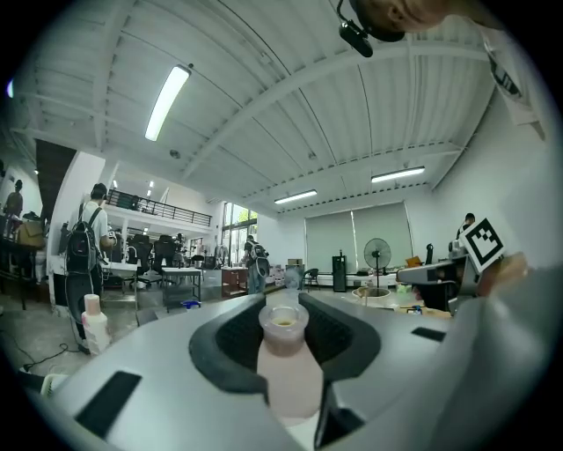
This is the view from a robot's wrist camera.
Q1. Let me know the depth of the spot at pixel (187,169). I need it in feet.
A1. 8 ft

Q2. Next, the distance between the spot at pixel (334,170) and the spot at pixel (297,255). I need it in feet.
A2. 12 ft

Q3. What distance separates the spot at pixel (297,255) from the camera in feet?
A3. 17 ft

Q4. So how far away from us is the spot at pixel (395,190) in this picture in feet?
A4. 12 ft

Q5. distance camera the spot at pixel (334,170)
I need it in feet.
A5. 9 ft

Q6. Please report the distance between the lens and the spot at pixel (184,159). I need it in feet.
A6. 8 ft

